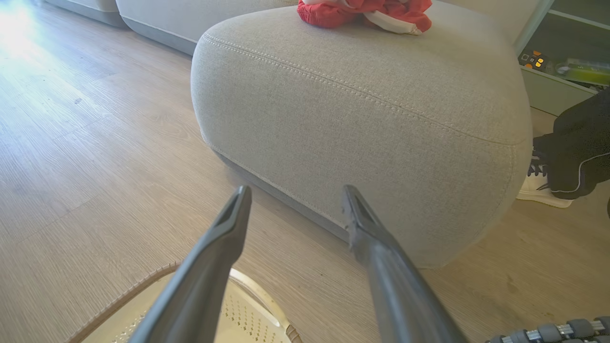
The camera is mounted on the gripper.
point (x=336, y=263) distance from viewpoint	48 cm
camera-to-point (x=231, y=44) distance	38 cm
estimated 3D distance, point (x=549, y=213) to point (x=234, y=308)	91 cm
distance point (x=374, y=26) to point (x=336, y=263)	45 cm
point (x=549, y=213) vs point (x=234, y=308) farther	Point (x=549, y=213)
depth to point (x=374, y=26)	39 cm
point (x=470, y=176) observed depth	26 cm
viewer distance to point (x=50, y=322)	35 cm
